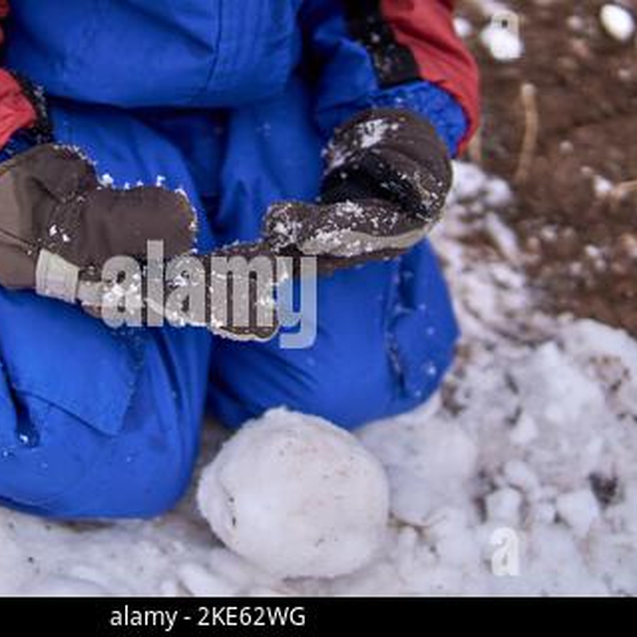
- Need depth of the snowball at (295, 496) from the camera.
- 82.1cm.
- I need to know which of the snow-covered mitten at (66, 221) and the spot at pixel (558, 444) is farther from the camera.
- The spot at pixel (558, 444).
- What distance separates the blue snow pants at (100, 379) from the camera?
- 82.9cm.
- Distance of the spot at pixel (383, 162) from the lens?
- 84.8cm.
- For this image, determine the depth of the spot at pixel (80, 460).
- 83.4cm.
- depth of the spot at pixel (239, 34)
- 82.3cm.
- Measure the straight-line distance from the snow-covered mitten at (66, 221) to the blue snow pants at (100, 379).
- 10.0cm.
